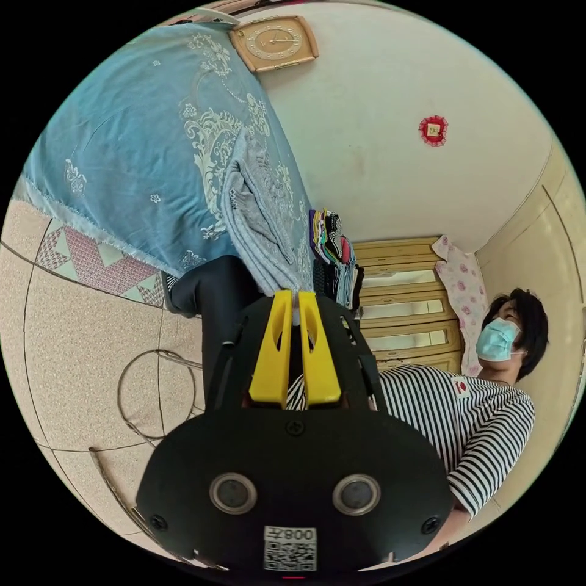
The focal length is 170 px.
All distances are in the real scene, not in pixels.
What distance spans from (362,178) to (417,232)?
1.232 meters

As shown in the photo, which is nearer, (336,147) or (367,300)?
(336,147)

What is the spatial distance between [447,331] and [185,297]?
2.427 m

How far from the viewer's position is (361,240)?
6.968 feet

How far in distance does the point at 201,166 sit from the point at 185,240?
18.3cm

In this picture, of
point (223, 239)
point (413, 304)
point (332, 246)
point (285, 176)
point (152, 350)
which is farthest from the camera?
point (413, 304)

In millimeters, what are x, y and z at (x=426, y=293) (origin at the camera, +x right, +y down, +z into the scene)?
(1600, -48, 1712)

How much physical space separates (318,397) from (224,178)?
1.530ft

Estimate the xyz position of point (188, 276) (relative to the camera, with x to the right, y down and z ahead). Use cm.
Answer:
(-31.3, -6.2, 44.7)

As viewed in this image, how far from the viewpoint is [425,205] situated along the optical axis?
4.457 ft

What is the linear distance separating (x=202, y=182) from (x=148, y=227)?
0.172 meters

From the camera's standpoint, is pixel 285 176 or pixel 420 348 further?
pixel 420 348

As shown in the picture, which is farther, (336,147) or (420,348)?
(420,348)

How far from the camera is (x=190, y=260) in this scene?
464mm

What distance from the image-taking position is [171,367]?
67.9 centimetres

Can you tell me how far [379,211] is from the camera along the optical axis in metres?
1.572

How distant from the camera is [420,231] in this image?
1779mm

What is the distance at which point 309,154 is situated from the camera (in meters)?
1.011

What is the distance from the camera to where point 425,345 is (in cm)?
158.9

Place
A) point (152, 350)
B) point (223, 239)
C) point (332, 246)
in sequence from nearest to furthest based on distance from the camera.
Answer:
point (223, 239)
point (152, 350)
point (332, 246)

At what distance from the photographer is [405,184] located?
1.171 meters

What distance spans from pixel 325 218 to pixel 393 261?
1122mm

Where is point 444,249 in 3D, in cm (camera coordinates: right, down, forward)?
(194.4, -61.6, 167.3)
